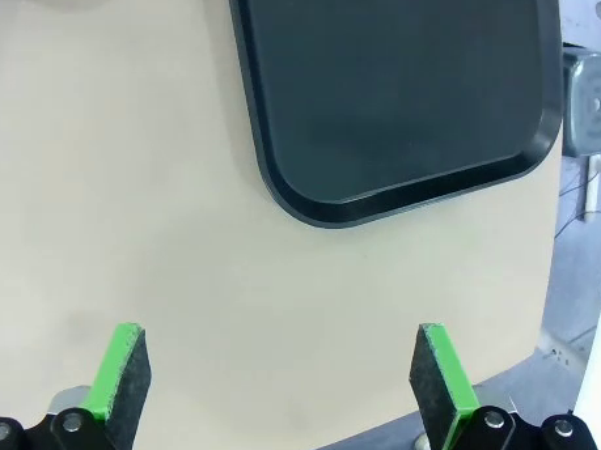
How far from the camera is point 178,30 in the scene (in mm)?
256

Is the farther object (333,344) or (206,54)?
(333,344)

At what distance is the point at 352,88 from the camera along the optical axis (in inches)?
11.88

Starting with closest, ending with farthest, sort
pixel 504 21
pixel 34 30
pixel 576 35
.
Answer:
pixel 34 30 → pixel 504 21 → pixel 576 35

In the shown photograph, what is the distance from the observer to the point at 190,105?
275 millimetres

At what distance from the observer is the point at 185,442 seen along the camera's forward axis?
364 mm

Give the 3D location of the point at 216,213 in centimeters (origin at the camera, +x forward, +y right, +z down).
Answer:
(30.5, -5.5, -0.7)

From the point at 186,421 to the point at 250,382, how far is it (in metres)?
0.064

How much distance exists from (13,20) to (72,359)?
0.760 feet

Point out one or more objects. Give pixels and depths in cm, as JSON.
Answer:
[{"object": "tabletop", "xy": [71, 172], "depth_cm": 26.3}]

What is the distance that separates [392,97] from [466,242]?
0.150m

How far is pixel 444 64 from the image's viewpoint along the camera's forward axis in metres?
0.318

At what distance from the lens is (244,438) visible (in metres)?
0.384

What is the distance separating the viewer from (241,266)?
32.5 cm

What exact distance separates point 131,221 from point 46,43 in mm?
123

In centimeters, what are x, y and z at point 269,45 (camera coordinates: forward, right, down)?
(27.4, -1.9, -11.0)

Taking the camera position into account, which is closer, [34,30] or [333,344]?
[34,30]

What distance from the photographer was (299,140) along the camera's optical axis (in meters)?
0.303
